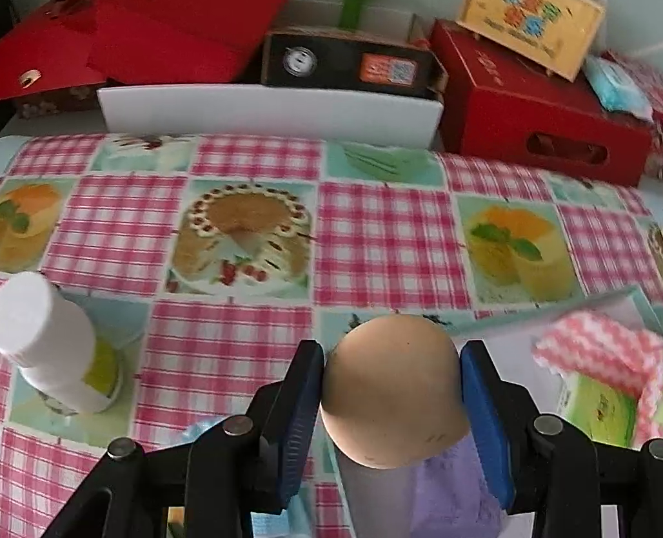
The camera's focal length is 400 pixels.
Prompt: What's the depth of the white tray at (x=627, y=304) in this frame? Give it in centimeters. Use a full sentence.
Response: Looking through the camera, the white tray at (x=627, y=304) is about 29 centimetres away.

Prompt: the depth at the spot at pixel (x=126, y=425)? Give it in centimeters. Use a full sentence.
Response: The spot at pixel (x=126, y=425) sits 23 centimetres from the camera.

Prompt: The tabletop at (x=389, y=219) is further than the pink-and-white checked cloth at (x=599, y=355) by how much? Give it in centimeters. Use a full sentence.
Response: With the pink-and-white checked cloth at (x=599, y=355) set to zero depth, the tabletop at (x=389, y=219) sits at 8 centimetres.

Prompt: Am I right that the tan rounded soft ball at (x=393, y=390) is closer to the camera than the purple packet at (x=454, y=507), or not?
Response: Yes

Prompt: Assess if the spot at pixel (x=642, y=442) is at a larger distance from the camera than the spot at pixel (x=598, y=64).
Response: No

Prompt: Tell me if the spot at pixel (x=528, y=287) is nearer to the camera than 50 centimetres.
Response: Yes

